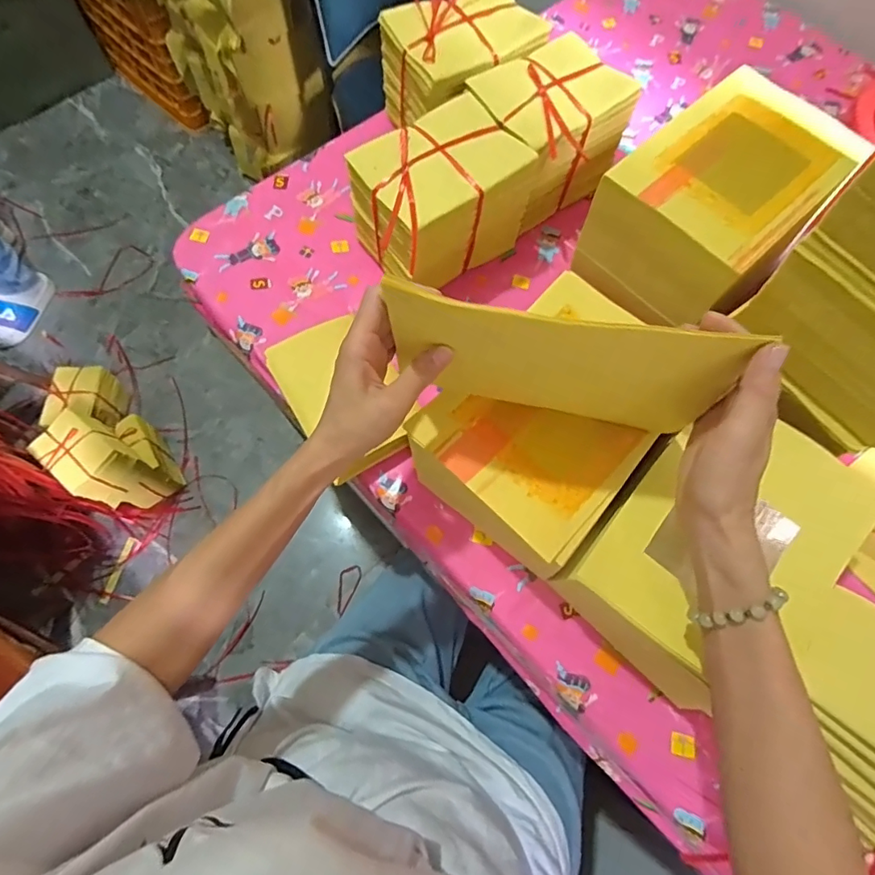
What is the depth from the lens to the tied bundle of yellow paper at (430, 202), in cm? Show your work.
Opposite edges: (359, 241), (534, 150)
Real size across the view ≈ 21.9 cm
Size in the image = √((534 - 359)² + (241 - 150)²) = 197 px
Focal length ≈ 500 px
Depth = focal length · real size / size in the image = 500 · 21.9 / 197 = 55.6 cm
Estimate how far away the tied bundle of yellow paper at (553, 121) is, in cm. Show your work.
Opposite edges: (575, 34), (520, 233)
Real size across the view ≈ 24.9 cm
Size in the image = √((575 - 520)² + (233 - 34)²) = 206 px
Depth = focal length · real size / size in the image = 500 · 24.9 / 206 = 60.4 cm
